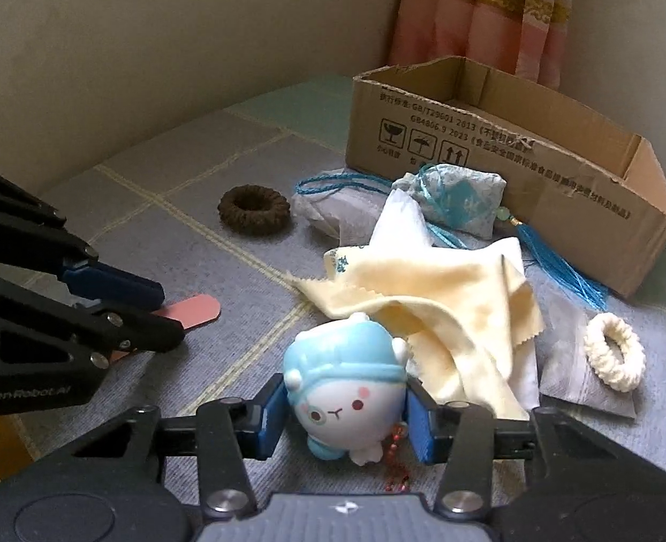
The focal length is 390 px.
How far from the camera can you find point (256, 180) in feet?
0.976

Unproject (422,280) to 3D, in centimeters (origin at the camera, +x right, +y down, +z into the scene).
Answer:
(4.0, 0.4, 17.4)

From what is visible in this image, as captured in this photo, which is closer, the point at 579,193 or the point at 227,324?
the point at 227,324

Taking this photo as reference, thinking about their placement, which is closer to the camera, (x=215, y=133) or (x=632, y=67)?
(x=215, y=133)

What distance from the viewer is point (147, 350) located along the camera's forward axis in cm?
16.7

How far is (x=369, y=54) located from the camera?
2.179 feet

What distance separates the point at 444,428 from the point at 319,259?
15.6 centimetres

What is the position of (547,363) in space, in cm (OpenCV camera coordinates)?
(11.1, 4.7, 18.1)

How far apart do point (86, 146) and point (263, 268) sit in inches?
9.23

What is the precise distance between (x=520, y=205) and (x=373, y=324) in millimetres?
180

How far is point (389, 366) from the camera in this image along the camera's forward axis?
121mm

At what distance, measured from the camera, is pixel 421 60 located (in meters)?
0.677

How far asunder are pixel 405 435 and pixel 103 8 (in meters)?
0.387

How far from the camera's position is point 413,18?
63.8 centimetres

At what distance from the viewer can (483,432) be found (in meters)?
0.078

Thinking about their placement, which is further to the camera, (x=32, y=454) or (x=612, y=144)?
(x=612, y=144)

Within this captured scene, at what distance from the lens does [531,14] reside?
0.549m
